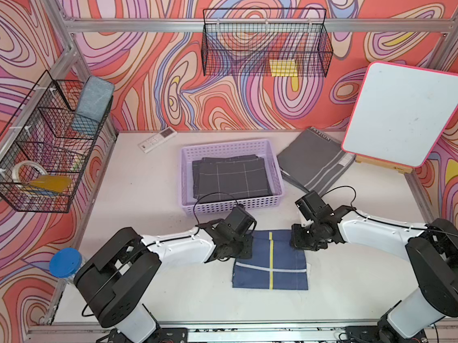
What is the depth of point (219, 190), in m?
1.004
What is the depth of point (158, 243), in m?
0.510
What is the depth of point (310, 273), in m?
0.864
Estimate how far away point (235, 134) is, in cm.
125.1
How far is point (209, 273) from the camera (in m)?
0.865
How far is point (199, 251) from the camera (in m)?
0.594
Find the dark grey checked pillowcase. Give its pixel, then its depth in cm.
(243, 176), 105.0 cm
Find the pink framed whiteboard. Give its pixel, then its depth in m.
(411, 123), 0.952 m
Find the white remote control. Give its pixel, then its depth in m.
(166, 134), 1.202 m
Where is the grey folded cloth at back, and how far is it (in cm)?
(312, 153), 113.9 cm
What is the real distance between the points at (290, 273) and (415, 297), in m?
0.372
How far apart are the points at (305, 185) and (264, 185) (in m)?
0.142
